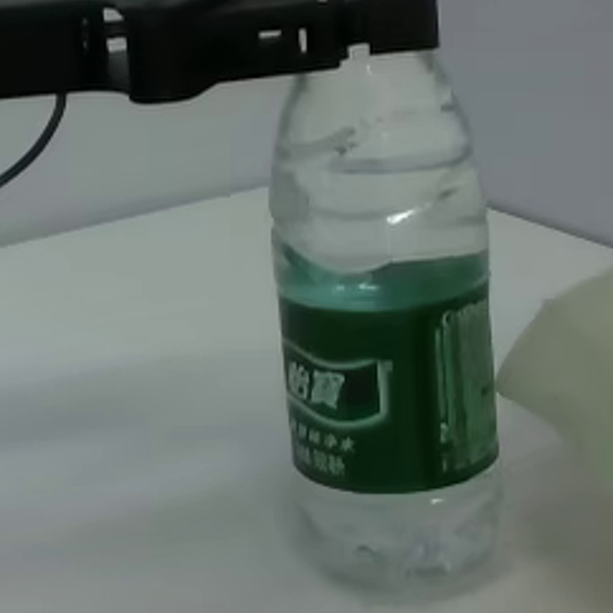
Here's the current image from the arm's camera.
**Question:** For the bottle, is its width over 25mm?
**Answer:** yes

**Question:** Can you estimate how long the bottle is in millimeters? Leave out the unit.
**Answer:** 147

